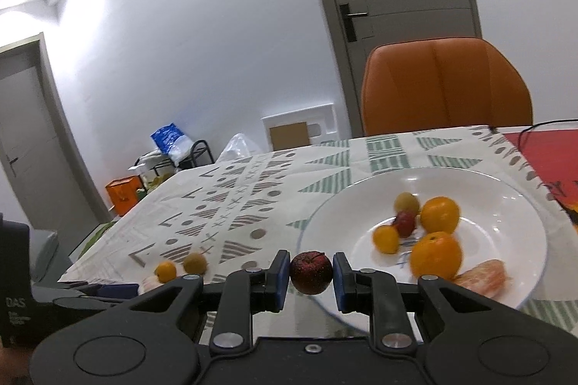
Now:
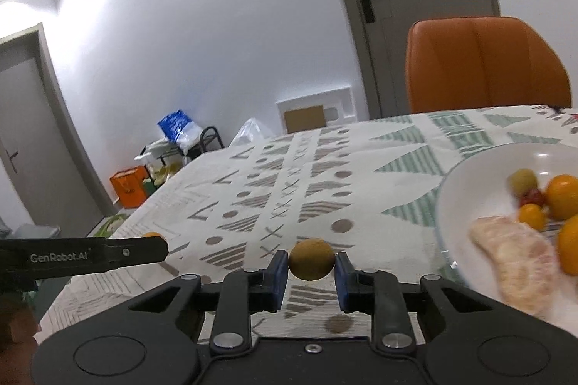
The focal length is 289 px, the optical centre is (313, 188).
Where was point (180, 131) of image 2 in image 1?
[172, 144]
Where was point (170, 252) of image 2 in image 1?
[141, 250]
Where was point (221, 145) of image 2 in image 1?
[211, 158]
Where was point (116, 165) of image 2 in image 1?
[112, 174]
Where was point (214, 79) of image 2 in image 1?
[204, 95]
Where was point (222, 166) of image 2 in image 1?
[192, 183]
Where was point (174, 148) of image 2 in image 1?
[166, 160]
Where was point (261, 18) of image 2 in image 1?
[249, 37]
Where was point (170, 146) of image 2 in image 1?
[163, 157]
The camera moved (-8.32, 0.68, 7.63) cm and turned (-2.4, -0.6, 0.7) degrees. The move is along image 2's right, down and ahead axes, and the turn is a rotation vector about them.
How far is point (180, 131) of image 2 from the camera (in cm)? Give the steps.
Same point in image 1: (172, 144)
Lens distortion: too large to triangulate
Estimated depth: about 171.4 cm
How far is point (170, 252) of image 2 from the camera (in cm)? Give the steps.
Same point in image 1: (141, 250)
Lens distortion: too large to triangulate
Estimated depth: about 26.8 cm
